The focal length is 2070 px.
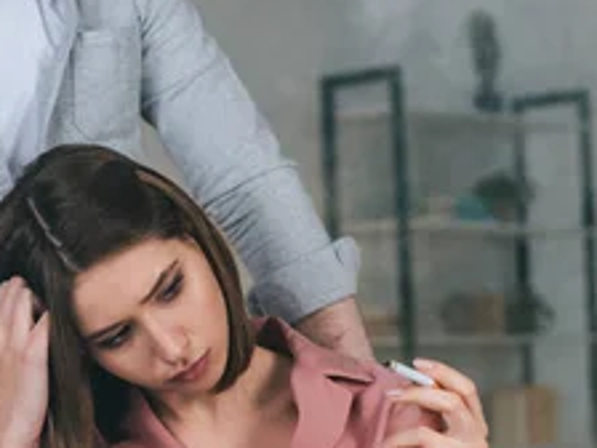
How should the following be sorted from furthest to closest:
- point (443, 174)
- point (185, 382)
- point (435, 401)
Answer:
point (443, 174) → point (185, 382) → point (435, 401)

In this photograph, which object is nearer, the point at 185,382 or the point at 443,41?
the point at 185,382

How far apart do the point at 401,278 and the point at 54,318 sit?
4269mm

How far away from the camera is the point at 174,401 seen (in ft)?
6.47

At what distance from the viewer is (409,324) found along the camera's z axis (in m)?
6.11

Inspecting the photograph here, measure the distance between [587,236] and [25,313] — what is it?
13.7ft

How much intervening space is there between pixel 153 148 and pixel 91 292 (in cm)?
435

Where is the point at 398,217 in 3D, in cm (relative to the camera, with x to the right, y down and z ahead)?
(30, -2, 613)

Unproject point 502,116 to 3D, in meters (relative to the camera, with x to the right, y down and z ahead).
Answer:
(0.59, -0.31, 6.01)

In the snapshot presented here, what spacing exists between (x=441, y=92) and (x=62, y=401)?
14.4ft

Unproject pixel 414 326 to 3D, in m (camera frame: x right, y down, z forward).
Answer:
(0.34, 0.30, 6.13)

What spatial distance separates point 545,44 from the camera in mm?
5969

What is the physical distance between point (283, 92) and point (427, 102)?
492mm

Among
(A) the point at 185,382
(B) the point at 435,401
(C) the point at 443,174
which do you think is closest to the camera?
(B) the point at 435,401

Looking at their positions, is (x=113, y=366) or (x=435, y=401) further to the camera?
(x=113, y=366)

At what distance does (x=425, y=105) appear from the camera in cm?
620

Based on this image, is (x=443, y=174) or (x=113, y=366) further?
(x=443, y=174)

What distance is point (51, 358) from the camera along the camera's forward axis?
1.88 m

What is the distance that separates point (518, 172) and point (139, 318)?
4226 mm

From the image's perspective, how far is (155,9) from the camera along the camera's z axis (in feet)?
7.34

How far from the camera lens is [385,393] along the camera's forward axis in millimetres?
1958

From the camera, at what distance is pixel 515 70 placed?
19.8 feet

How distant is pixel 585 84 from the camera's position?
5.88 m
